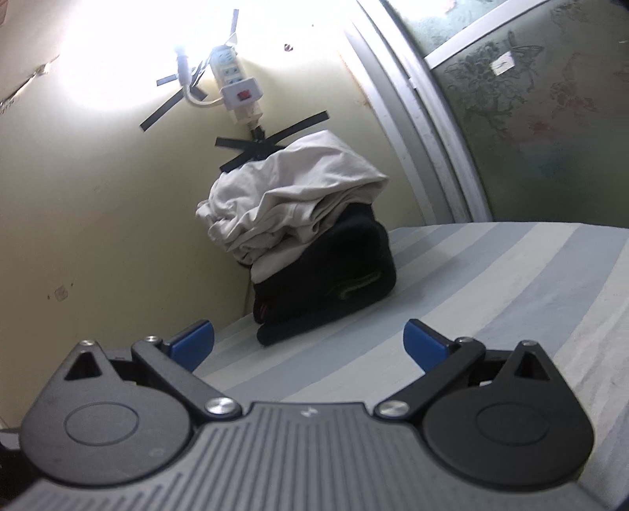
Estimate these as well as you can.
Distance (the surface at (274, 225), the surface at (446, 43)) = 36.7 centimetres
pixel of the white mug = not visible
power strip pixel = (237, 84)
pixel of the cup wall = not in the image
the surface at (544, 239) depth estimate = 21.2 centimetres
